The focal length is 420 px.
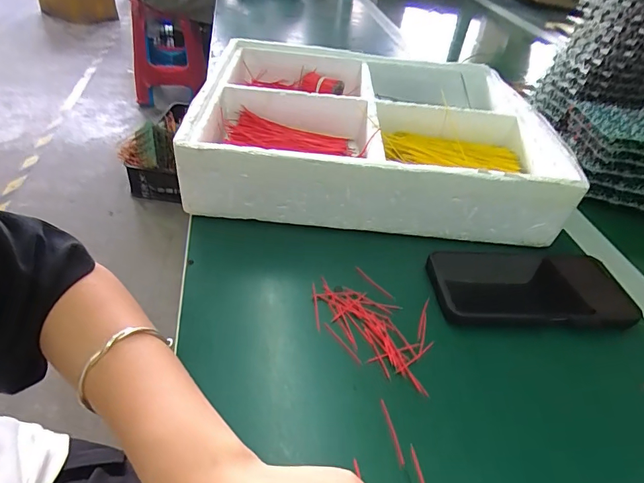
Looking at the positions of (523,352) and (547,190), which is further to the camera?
(547,190)

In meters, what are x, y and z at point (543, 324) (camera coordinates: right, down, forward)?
(0.183, 0.069, 0.355)

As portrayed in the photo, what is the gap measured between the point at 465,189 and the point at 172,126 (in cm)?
164.9

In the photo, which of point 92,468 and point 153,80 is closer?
point 92,468

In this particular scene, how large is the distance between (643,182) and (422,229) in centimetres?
30.2

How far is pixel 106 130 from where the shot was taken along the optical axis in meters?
2.205

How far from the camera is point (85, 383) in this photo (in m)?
0.240

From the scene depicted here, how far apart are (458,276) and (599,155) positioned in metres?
0.236

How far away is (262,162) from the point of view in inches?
14.62

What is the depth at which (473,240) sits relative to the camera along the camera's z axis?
43.1 cm

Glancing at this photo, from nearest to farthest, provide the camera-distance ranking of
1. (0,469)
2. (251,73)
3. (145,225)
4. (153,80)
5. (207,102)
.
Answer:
(0,469) → (207,102) → (251,73) → (145,225) → (153,80)

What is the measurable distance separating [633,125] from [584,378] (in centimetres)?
33.4

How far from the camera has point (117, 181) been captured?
1825 millimetres

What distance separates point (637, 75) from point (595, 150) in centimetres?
17.1

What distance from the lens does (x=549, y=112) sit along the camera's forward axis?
642 mm

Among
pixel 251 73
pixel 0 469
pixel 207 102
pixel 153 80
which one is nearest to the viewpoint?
pixel 0 469

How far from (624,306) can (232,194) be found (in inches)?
14.19

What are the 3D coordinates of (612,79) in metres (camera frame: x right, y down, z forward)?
(0.400, -0.224, 0.602)

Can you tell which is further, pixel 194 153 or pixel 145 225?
pixel 145 225

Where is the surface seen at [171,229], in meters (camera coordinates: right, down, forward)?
(-0.598, -0.049, 1.644)

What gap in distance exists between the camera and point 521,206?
393mm

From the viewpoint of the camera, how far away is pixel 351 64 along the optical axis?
24.20 inches

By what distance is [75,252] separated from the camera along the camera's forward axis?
286mm
